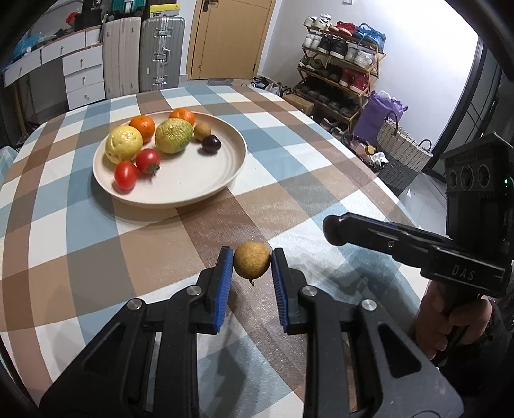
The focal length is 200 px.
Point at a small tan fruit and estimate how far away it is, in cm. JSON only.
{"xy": [251, 264], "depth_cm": 11.7}
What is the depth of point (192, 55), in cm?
166.4
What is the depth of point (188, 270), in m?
0.15
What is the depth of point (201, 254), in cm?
16.7
